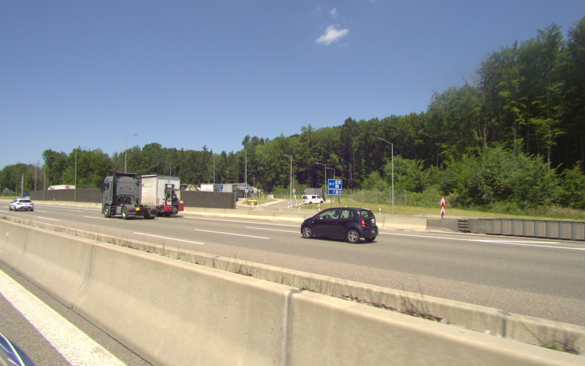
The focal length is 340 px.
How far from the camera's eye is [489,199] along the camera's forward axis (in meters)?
40.0

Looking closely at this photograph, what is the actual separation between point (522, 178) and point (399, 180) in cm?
2072

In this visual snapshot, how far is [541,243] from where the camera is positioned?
1623cm

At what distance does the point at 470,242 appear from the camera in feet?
53.8

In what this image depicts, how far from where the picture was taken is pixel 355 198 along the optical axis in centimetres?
7949

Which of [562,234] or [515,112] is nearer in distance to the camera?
[562,234]

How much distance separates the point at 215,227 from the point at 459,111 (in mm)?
63591

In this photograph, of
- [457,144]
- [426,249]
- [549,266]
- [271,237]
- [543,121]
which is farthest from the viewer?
[457,144]

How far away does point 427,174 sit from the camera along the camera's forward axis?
55922 millimetres

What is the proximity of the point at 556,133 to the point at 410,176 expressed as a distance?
2467 cm

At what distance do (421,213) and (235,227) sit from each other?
25.4m

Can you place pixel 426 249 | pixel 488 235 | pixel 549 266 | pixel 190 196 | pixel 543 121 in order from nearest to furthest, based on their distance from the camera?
1. pixel 549 266
2. pixel 426 249
3. pixel 488 235
4. pixel 190 196
5. pixel 543 121

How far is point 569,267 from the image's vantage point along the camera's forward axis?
9.68m

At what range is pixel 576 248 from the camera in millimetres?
14558

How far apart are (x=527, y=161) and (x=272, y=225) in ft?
99.2

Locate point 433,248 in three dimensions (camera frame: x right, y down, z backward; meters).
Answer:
(5.47, 2.48, -13.30)

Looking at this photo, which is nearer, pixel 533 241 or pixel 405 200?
pixel 533 241

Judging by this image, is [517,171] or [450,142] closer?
[517,171]

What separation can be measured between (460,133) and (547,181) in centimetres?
3744

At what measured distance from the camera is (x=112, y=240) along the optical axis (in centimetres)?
1357

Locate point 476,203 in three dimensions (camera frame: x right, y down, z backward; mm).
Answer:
(22577, 2469, -42106)

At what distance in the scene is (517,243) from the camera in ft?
51.9

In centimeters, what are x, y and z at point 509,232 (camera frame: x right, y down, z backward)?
(1187, 263, -1875)
